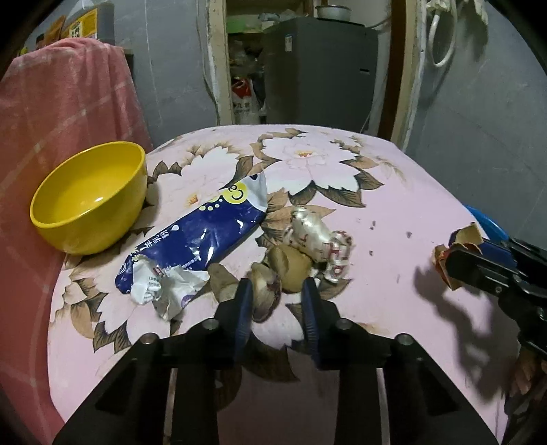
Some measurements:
Query: How far is point 267,214 from where the picture was taken in mm?
Result: 172 mm
Query: Please tell me the depth of point 230,283 as seen from the camera. Answer in mm.
Result: 122 mm
Query: In terms of distance from the camera, does point 317,111 exceed point 385,236?
Result: yes
